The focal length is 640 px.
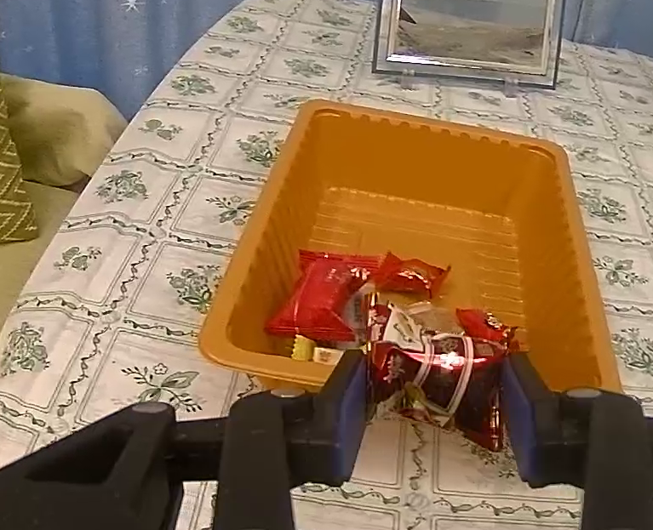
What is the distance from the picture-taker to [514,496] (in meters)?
0.322

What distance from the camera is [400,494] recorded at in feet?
1.057

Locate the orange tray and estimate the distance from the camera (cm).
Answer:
(545, 218), 45.0 cm

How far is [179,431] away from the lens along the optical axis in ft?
0.331

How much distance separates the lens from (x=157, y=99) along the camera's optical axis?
60.2cm

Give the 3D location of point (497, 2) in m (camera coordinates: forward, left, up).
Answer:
(0.647, -0.184, 0.292)

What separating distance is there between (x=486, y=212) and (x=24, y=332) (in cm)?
36.5

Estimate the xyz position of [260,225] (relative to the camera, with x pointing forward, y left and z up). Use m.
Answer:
(0.380, 0.040, 0.024)

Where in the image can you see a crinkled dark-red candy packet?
[443,375]

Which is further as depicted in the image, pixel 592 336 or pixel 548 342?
pixel 548 342

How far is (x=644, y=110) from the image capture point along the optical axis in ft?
2.284

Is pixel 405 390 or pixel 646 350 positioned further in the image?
pixel 646 350

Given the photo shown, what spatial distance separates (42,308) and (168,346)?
9.5 centimetres

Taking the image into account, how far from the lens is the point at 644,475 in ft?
0.232

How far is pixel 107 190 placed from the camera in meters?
0.498

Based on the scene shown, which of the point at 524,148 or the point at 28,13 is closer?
the point at 524,148

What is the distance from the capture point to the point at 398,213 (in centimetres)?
50.4

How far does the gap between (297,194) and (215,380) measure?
0.484 ft

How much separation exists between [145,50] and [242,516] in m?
1.078
